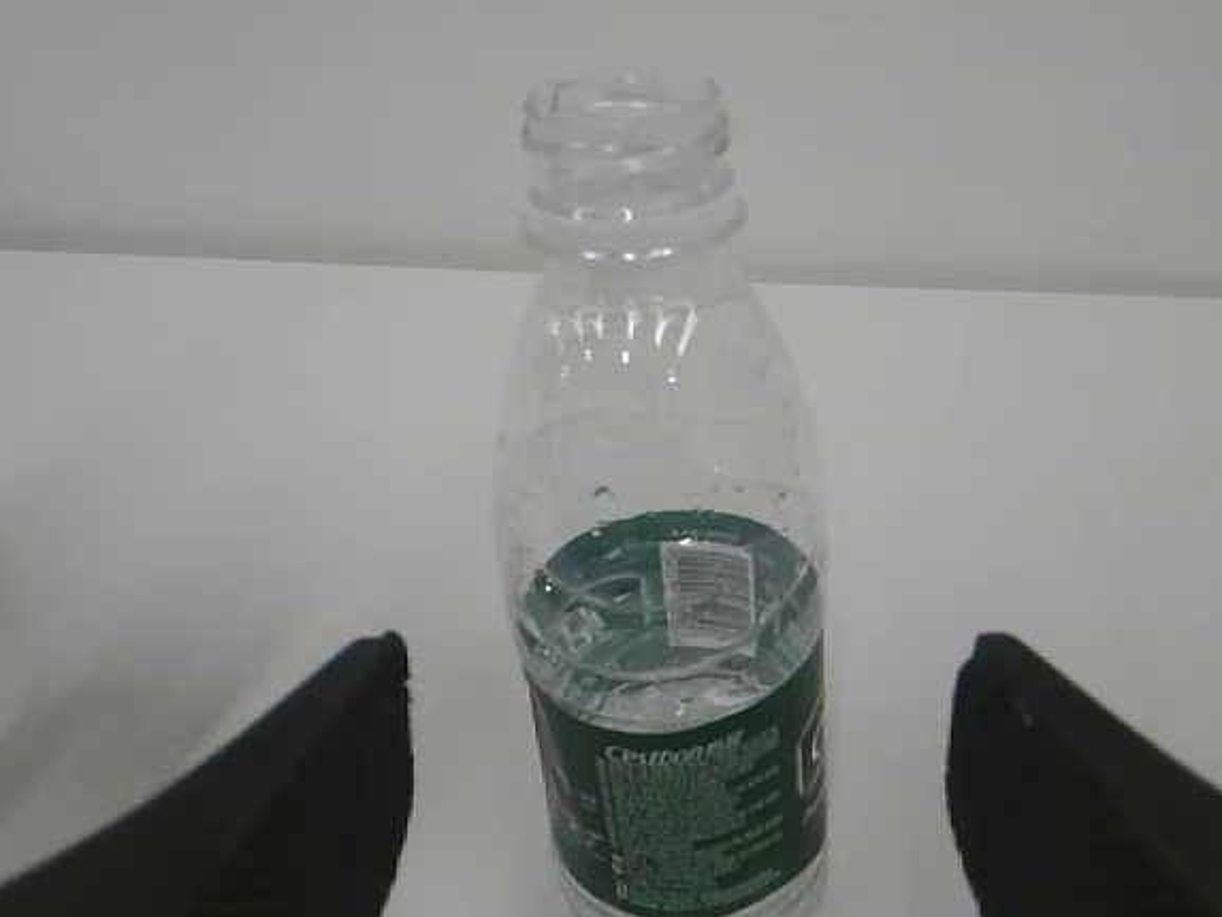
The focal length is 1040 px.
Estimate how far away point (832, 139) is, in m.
0.457
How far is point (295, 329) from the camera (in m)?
0.476
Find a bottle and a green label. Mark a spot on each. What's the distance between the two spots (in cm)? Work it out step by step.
Bottle: pixel (660, 523), depth ≈ 18.1 cm
Green label: pixel (677, 824), depth ≈ 18.9 cm
Difference across the image ≈ 5.5 cm
Depth difference = 18.9 - 18.1 = 0.8 cm
Straight-line distance = √(difference across the image² + depth difference²) = √(5.5² + 0.8²) = 5.6 cm
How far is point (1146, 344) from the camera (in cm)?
42.2
